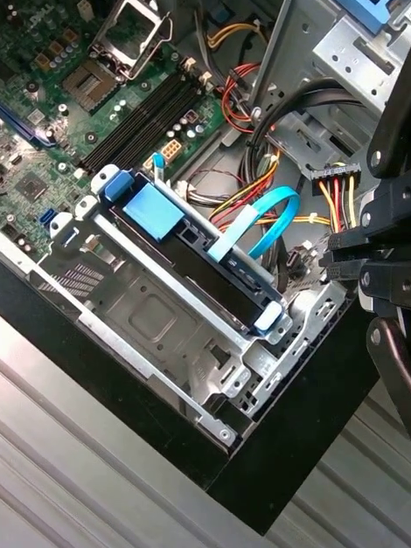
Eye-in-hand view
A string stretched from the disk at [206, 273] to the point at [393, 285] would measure 4.4 inches.
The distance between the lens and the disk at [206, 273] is 7.4 inches.
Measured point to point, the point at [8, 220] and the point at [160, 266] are 8.0 inches apart.
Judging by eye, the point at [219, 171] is 13.8 inches from the camera.
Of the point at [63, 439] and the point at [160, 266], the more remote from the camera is the point at [63, 439].
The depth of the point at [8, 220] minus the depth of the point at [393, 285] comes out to 8.8 inches.
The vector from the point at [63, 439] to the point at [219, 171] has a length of 11.7 inches.
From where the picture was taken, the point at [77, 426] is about 12.5 inches away.
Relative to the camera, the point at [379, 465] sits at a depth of 13.3 inches.
